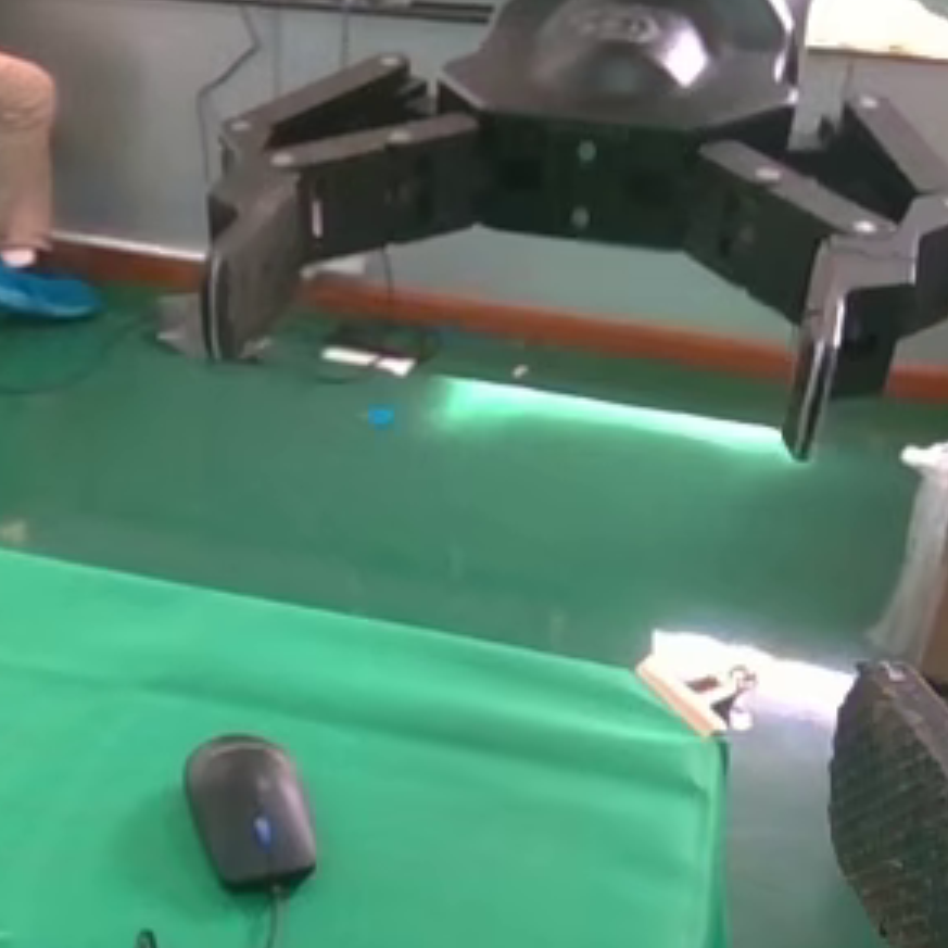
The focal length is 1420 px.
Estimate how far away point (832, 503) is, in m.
2.685
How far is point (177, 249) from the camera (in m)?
3.365
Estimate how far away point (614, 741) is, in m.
0.826
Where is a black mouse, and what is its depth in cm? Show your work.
Location: (245, 809)
Endpoints: (196, 833), (307, 796)
Span in pixels = √((307 - 196)² + (833 - 796)²) = 117 px
Actual span ≈ 6.0 cm
Distance = focal length · actual span / span in pixels = 1420 · 6.0 / 117 = 72.8 cm
